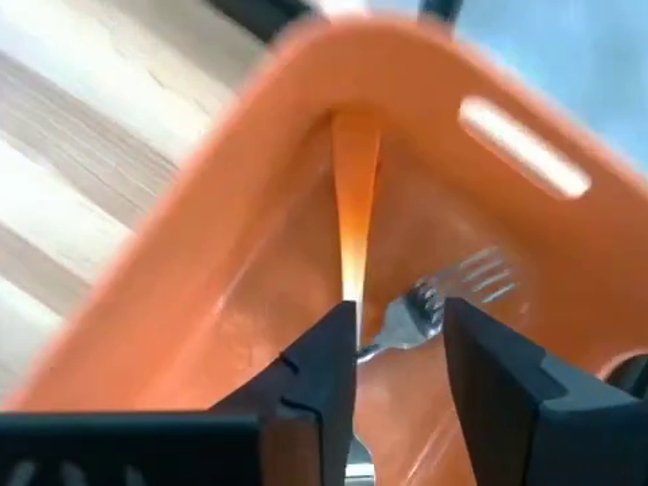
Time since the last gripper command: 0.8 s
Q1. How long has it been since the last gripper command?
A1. 0.8 s

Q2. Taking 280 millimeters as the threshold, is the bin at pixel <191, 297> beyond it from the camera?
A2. No.

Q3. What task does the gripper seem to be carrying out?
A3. It seems to be reaching for cutlery to pick up or put down.

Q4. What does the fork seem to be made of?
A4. Shiny metal

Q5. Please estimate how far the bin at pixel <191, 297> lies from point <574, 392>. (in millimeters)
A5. Estimated: 135 millimeters.

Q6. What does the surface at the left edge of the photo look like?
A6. It looks like pale wood with light and brownish-grey stripes.

